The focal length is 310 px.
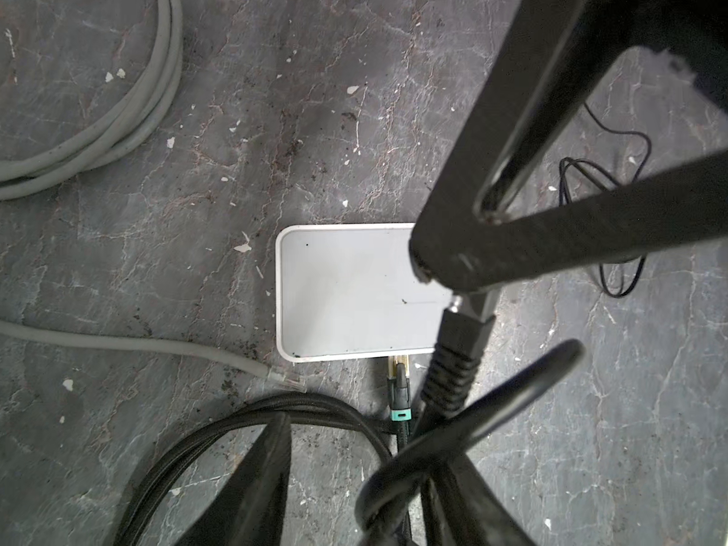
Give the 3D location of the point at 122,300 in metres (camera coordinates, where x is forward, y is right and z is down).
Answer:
(0.169, -0.137, 0.014)

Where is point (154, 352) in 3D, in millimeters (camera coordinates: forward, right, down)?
(169, -118, 42)

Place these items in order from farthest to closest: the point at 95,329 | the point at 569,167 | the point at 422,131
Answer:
the point at 569,167
the point at 422,131
the point at 95,329

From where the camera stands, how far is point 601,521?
210mm

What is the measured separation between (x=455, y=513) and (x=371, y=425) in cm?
12.0

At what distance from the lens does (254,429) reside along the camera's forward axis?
176 millimetres

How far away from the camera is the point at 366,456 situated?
18.6 centimetres

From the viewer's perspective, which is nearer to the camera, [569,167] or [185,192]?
[185,192]

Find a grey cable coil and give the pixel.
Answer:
(65, 156)

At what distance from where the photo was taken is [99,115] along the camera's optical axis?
17.6 centimetres

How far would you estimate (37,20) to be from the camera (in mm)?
174

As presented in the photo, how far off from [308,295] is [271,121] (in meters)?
0.113

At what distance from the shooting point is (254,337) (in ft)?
0.592

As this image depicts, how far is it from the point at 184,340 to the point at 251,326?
37mm

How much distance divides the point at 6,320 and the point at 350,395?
19.0 cm

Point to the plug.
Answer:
(456, 364)

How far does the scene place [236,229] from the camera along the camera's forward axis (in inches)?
7.25

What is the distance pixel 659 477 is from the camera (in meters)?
0.221

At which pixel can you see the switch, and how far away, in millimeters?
(343, 292), 170 millimeters

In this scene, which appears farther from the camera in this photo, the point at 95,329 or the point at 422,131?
the point at 422,131
